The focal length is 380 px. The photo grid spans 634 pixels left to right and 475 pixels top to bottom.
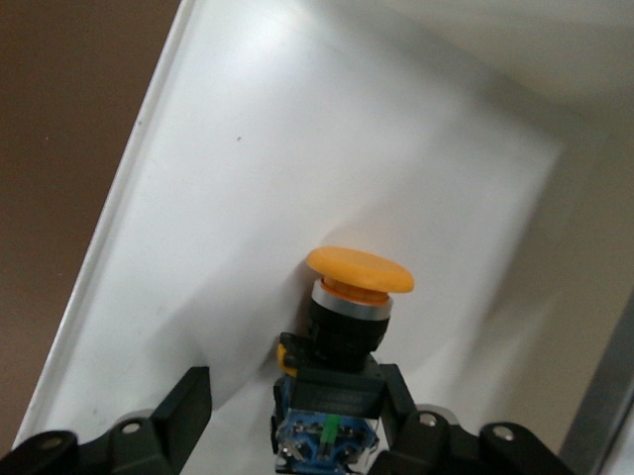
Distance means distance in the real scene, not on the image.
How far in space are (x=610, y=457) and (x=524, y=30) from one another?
0.131 m

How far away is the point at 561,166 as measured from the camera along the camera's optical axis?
0.164m

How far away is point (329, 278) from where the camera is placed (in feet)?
0.459

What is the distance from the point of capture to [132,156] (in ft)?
0.446

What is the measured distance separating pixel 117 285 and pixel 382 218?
10.6 centimetres

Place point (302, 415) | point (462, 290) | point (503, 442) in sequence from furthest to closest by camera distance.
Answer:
point (462, 290)
point (302, 415)
point (503, 442)

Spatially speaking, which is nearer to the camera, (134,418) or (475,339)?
(134,418)

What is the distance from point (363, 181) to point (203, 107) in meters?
0.066

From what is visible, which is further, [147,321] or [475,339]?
[475,339]

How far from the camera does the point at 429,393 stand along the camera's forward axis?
0.569ft

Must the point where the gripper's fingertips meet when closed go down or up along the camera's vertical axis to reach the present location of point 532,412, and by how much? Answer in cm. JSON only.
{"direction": "down", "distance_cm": 1.9}

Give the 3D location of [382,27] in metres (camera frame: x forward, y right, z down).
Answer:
(0.143, 0.024, -0.080)

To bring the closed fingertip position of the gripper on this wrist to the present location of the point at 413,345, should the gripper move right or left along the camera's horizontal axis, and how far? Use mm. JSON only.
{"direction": "right", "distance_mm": 52}

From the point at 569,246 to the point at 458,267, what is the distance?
0.053m

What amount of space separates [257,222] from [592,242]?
0.147 m

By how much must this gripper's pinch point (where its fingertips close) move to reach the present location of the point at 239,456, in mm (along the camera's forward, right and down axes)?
(2, -24, 35)

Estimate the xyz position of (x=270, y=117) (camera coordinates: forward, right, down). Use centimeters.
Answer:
(14.2, -1.8, -4.5)

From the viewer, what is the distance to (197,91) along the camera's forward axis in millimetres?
137

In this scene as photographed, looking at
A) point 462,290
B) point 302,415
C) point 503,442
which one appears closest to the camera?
point 503,442

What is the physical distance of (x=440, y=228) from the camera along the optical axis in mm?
161

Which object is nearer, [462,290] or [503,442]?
[503,442]

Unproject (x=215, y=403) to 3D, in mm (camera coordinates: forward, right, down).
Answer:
(159, -43, 69)

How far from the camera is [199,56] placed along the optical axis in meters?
0.135

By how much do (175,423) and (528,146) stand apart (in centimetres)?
17.0

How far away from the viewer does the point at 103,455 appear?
0.104 m

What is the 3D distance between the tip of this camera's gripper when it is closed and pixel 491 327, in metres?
0.091

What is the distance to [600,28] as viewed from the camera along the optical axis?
116 mm
